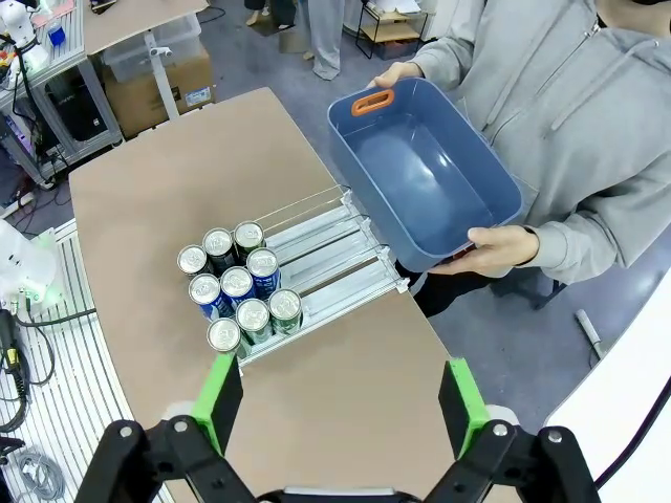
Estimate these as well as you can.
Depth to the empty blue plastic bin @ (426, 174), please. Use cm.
59.7 centimeters
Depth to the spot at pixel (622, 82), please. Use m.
0.356 meters
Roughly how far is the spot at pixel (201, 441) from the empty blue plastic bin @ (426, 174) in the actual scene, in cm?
57.4 centimeters
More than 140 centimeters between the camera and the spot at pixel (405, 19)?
yes
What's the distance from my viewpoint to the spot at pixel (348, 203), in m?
0.809 meters
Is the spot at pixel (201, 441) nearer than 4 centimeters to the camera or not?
no
